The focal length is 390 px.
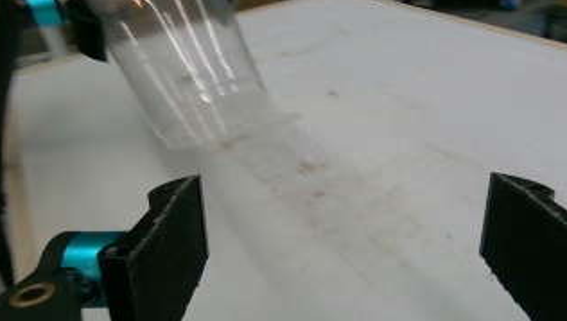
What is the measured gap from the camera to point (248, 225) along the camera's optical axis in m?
0.237

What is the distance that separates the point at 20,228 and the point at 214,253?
13.7cm

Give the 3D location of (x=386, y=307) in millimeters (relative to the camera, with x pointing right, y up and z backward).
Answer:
(50, -71, -182)

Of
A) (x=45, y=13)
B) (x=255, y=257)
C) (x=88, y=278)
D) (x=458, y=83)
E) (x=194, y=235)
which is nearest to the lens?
(x=88, y=278)

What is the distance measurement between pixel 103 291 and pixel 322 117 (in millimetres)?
280

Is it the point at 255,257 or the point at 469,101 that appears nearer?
the point at 255,257

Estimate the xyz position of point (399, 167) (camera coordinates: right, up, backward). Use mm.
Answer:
(80, -5, -266)

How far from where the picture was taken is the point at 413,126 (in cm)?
30.6

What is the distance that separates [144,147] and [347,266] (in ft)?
0.653

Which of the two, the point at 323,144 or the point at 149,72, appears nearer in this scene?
the point at 149,72

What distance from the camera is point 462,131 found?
29.3 centimetres

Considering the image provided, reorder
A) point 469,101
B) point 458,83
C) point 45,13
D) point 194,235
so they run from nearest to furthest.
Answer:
point 194,235 < point 45,13 < point 469,101 < point 458,83

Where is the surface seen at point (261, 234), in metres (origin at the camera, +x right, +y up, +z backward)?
(-0.013, -0.044, -0.230)

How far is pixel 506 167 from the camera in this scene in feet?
0.836

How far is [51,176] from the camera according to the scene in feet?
0.989

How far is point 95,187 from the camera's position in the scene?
0.936ft

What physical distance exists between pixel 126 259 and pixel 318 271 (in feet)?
0.493

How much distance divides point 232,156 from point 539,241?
241 millimetres

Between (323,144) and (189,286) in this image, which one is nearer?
(189,286)

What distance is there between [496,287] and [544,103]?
20.7 centimetres

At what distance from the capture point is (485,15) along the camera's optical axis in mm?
2593

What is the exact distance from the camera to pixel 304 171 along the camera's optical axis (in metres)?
0.274

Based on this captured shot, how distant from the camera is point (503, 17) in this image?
8.336 feet
